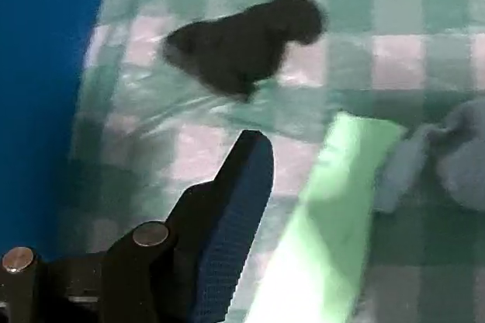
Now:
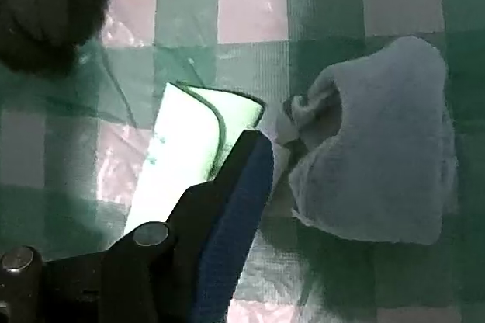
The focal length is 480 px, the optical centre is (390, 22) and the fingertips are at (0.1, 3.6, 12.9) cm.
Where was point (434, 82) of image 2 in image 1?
out of view
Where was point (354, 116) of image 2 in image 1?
[480, 136]
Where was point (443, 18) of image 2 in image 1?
out of view
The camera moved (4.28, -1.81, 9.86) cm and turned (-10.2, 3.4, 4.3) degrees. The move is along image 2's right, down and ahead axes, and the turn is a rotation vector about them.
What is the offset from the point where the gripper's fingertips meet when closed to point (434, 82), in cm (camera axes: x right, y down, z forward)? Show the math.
Same point in image 1: out of view, so can't triangulate
Estimated depth: about 14.1 cm
Right of the camera = (x - centre x) * depth / focal length = (434 - 390) * 14.1 / 480 = 1.3 cm
Down from the camera = (y - centre y) * depth / focal length = (82 - 22) * 14.1 / 480 = 1.8 cm
From the fingertips = (right, down, depth) - fingertips = (1.3, 1.8, 14.1) - (0.1, 3.6, 12.9) = (1.2, -1.8, 1.2) cm
Between the fingers? no
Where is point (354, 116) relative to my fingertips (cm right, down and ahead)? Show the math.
Same point in image 1: (480, 136)
Lens distortion: small
Without the rotation = (480, 136) rotated by (10.2, -3.4, -4.3) degrees = (454, 42)
Parallax in x = 454 - 354 = 100 px
Pixels from centre = 454 - 390 = 64 px
Depth = (focal length * move right - pixels from centre * move ahead) / parallax = (480 * 4.28 - 64 * 9.86) / 100 = (2054.4 - 631.04) / 100 = 1423.36 / 100 = 14.2 cm
Right of the camera = (x - centre x) * depth / focal length = (354 - 390) * 14.2 / 480 = -1.1 cm
Down from the camera = (y - centre y) * depth / focal length = (116 - 22) * 14.2 / 480 = 2.8 cm
From the fingertips = (right, down, depth) - fingertips = (-1.1, 2.8, 14.2) - (0.1, 3.6, 12.9) = (-1.2, -0.8, 1.3) cm
Between the fingers? maybe
